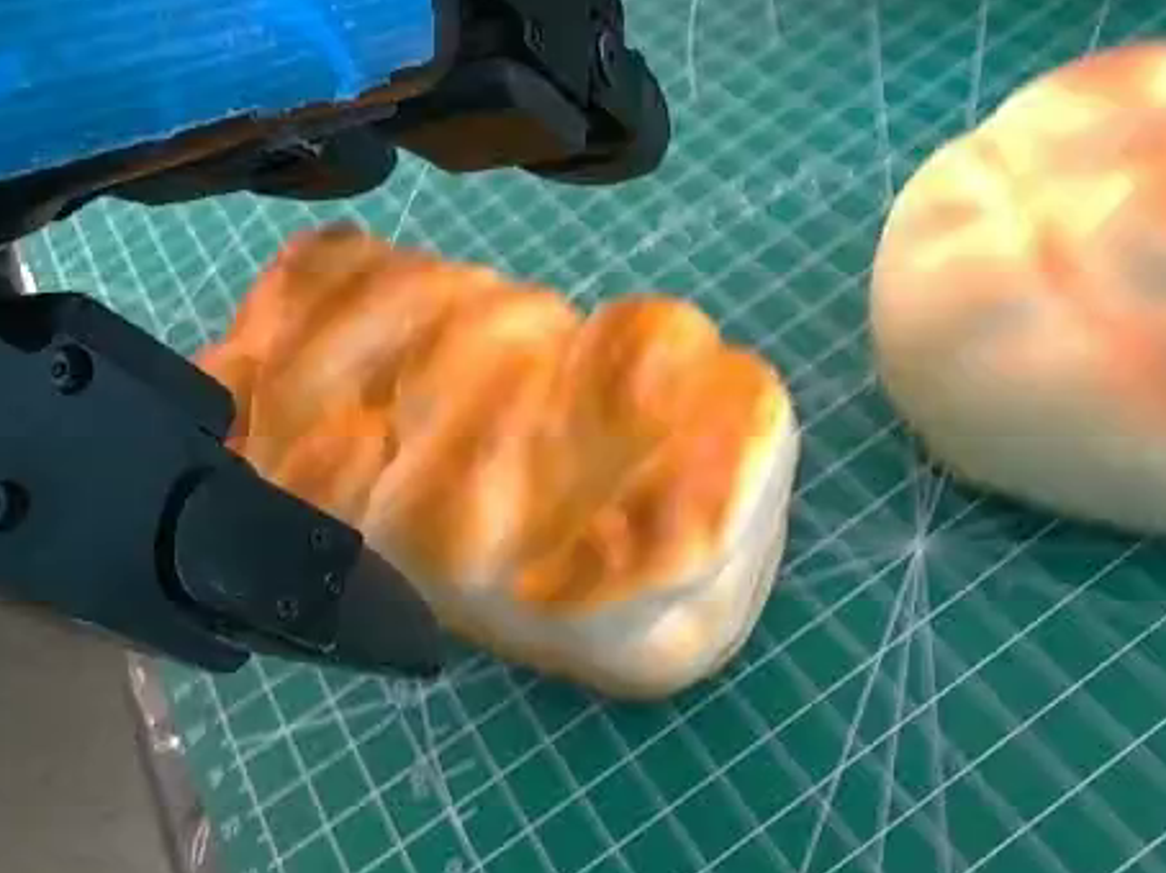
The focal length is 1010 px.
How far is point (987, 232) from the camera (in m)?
0.146
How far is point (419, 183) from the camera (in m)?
0.255
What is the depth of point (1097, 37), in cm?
21.4
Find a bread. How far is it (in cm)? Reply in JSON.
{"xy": [1074, 288], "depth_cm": 13.5}
